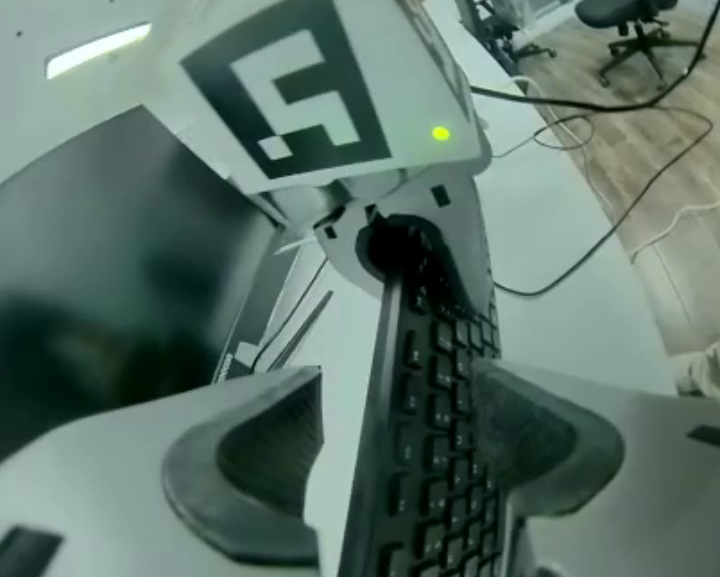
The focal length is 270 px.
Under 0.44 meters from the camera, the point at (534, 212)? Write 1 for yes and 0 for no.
1

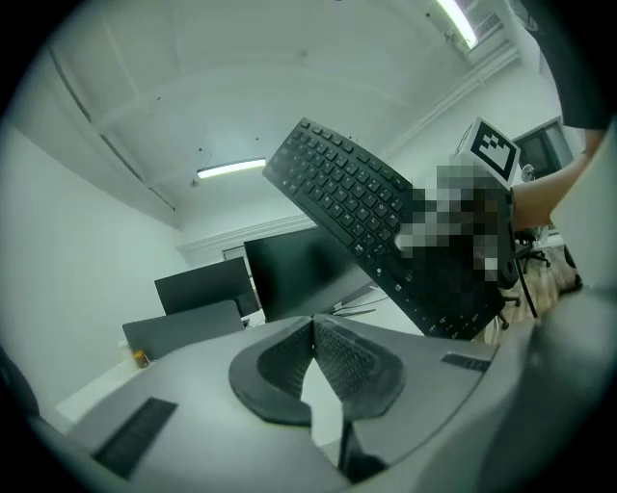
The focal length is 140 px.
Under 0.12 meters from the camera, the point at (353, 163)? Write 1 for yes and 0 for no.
0

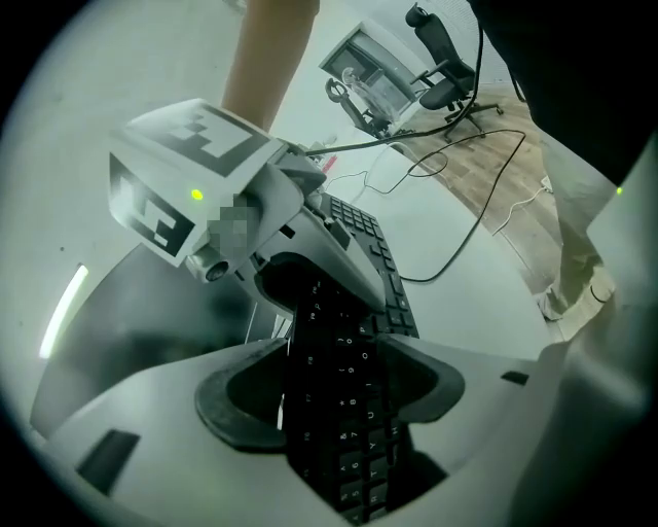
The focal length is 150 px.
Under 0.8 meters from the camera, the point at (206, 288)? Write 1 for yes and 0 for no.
1

